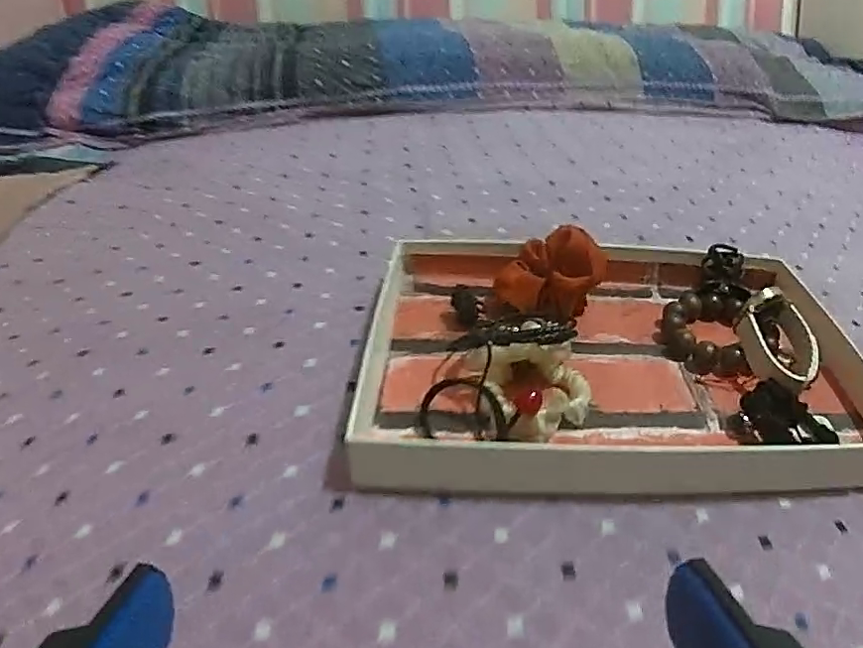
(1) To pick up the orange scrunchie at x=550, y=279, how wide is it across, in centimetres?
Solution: The true width of the orange scrunchie at x=550, y=279 is 7.0 centimetres.
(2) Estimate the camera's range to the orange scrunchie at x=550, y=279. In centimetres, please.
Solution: The depth of the orange scrunchie at x=550, y=279 is 40.6 centimetres.
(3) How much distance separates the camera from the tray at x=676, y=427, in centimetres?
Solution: The depth of the tray at x=676, y=427 is 34.1 centimetres.
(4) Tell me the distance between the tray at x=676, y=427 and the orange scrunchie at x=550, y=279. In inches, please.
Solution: The distance of the tray at x=676, y=427 from the orange scrunchie at x=550, y=279 is about 5.2 inches.
